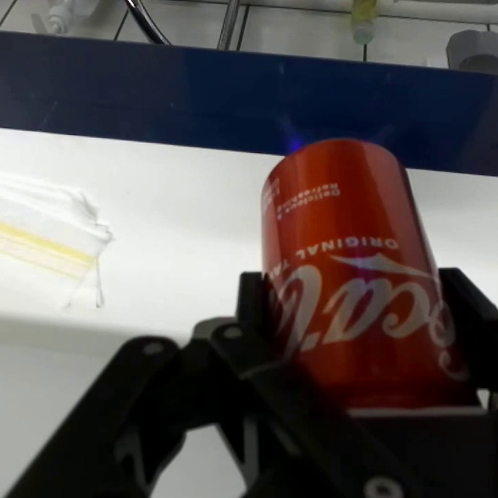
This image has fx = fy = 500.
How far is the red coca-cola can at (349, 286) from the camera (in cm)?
14.8
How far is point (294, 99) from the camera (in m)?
0.255
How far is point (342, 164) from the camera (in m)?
0.167
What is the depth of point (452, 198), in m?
0.243
